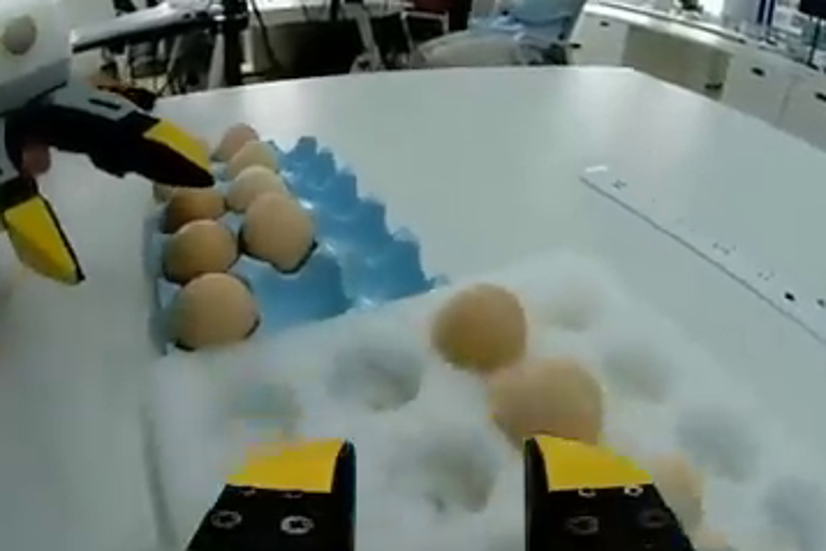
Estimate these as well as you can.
* **estimated width of the tan egg at [480, 334]:** 4.1 centimetres.
* **proximity winner the tan egg at [480, 334] vs the blue scalloped egg tray at [362, 265]:** The tan egg.
